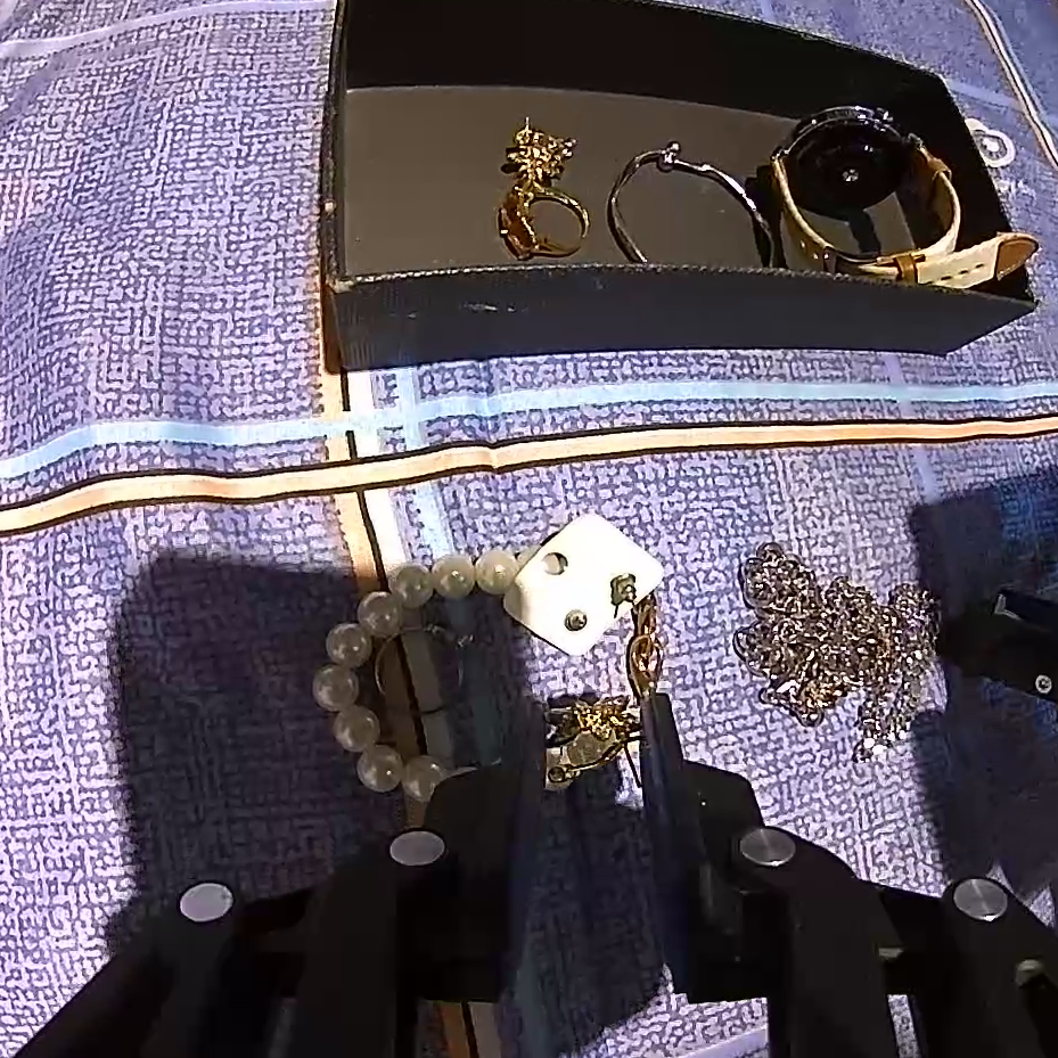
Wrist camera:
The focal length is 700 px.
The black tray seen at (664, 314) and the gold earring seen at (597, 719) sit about 9.8 cm from each other.
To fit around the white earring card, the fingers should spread 3.1 cm.
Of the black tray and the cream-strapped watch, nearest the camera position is the black tray.
